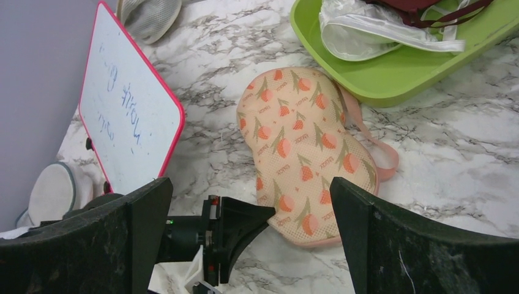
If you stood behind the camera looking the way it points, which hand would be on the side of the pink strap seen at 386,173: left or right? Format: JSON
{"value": "right"}
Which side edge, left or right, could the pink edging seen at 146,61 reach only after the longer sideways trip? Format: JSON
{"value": "right"}
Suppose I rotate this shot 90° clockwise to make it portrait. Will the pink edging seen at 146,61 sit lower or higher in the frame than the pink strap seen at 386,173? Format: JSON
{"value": "higher"}
